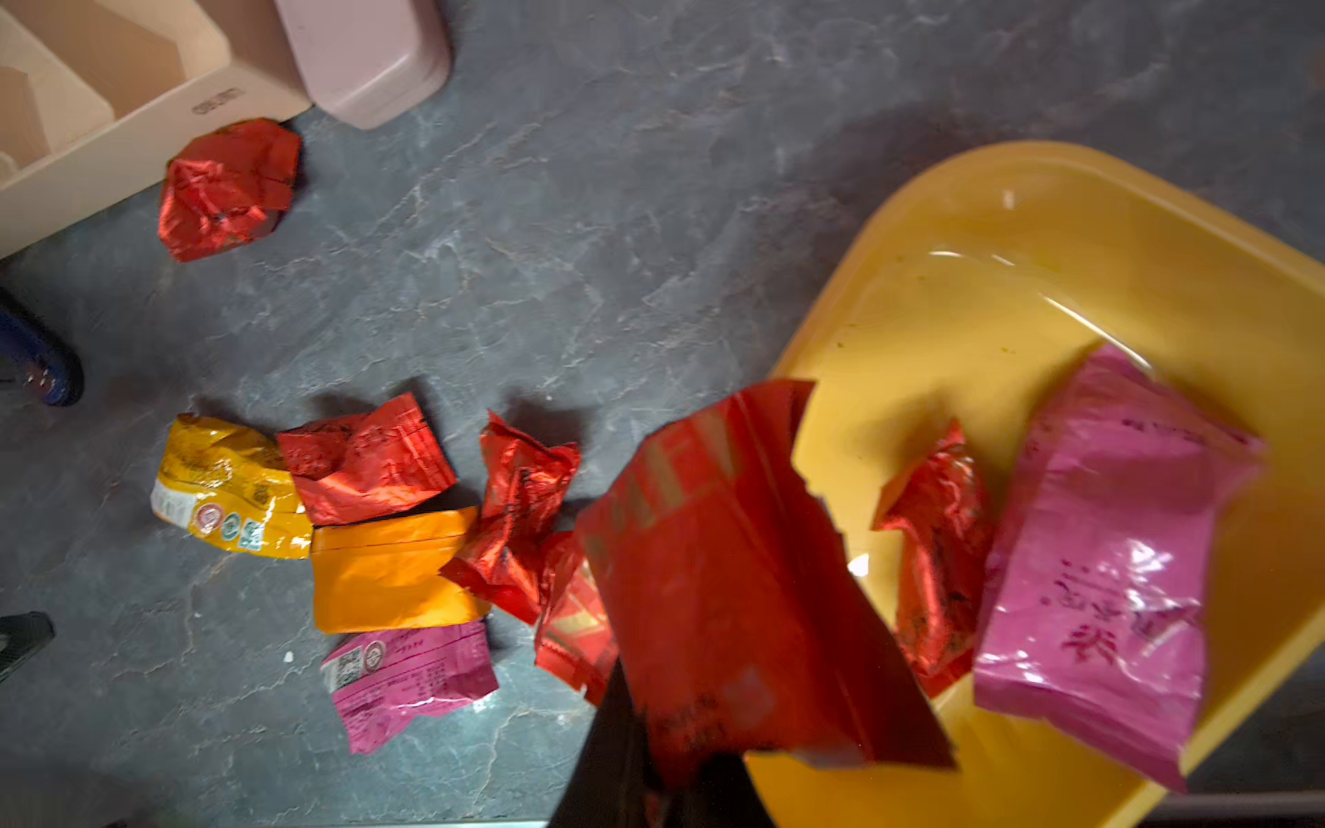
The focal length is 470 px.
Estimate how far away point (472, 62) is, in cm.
23.9
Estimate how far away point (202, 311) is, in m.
0.298
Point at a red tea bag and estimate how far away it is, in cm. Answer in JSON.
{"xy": [936, 510], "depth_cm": 17.3}
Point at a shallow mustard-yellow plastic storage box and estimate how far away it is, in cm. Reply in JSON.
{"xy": [1037, 248], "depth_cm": 17.7}
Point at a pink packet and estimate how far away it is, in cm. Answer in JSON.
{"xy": [1129, 472], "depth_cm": 15.2}
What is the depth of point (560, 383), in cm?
24.7
